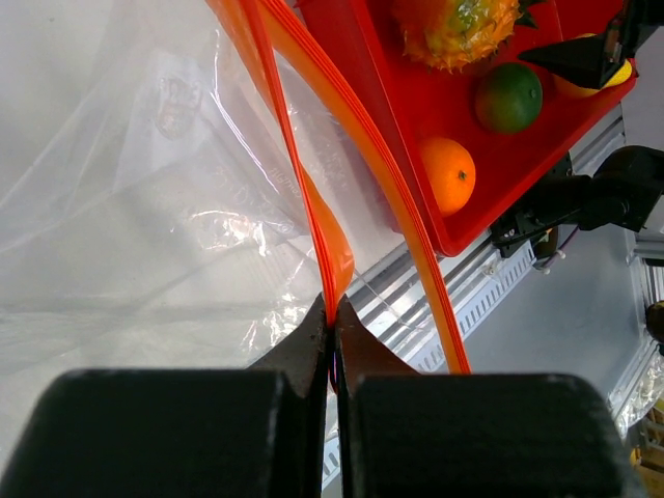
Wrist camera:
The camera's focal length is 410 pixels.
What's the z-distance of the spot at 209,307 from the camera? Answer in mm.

309 millimetres

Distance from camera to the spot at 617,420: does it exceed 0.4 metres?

yes

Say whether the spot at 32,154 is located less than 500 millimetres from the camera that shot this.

yes

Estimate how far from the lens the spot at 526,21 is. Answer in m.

0.397 metres

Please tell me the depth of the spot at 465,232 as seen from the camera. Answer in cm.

35.4 centimetres

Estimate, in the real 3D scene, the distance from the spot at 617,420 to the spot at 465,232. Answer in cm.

72.3 centimetres

